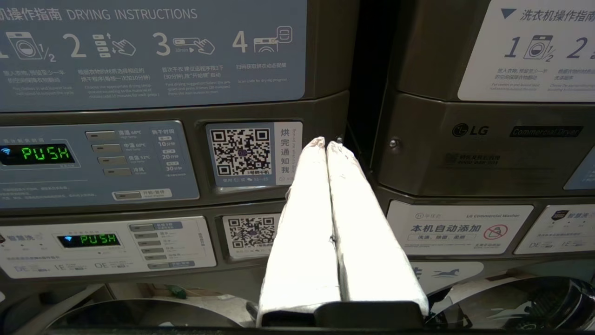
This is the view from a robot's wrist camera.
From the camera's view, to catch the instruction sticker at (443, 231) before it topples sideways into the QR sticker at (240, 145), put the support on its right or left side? left
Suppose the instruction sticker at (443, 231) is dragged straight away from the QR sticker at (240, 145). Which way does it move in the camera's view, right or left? right
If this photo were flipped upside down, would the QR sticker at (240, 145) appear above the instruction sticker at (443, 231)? no
